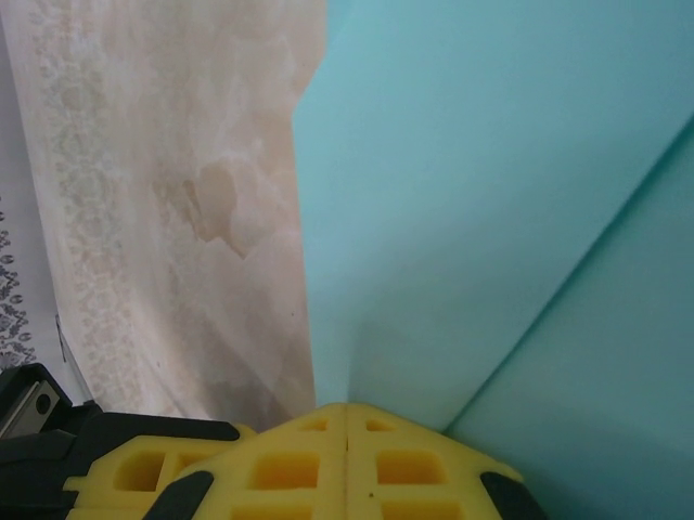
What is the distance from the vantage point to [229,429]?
0.117m

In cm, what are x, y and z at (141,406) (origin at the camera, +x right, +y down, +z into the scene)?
(-13.0, 9.0, 26.8)

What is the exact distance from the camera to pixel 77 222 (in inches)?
12.72

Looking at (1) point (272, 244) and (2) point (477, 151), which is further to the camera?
(1) point (272, 244)

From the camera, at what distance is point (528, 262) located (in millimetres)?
61

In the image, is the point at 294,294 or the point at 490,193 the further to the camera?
the point at 294,294

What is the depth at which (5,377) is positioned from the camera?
0.125 m

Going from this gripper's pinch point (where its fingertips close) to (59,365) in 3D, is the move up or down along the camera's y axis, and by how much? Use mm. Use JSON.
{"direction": "down", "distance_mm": 102}

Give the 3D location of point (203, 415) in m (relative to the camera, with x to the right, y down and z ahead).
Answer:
(-0.061, 0.064, 0.180)

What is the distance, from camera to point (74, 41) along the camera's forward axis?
0.757ft

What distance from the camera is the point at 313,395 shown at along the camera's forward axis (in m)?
0.110

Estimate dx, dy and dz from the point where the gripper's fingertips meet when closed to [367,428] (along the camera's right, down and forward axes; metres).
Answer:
(0.003, -0.005, -0.013)

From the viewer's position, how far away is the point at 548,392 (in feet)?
0.203

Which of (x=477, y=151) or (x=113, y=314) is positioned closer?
(x=477, y=151)

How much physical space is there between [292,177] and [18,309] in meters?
0.586

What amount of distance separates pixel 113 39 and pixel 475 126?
18.4 centimetres

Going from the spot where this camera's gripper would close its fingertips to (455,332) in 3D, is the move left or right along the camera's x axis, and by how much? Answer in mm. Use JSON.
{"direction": "right", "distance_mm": 17}

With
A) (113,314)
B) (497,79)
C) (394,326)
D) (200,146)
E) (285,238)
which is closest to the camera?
(497,79)

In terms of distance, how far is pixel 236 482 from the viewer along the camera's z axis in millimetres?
61

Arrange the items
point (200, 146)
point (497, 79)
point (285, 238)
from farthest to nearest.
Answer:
point (200, 146), point (285, 238), point (497, 79)

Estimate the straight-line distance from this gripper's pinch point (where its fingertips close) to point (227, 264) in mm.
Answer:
68

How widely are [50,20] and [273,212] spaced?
0.884 ft

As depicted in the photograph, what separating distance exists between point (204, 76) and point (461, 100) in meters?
0.090

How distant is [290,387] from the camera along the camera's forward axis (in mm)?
119

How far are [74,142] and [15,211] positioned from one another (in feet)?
1.028

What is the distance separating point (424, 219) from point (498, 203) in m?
0.013

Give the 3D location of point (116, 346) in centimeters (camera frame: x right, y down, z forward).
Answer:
(-16.0, 5.7, 29.3)
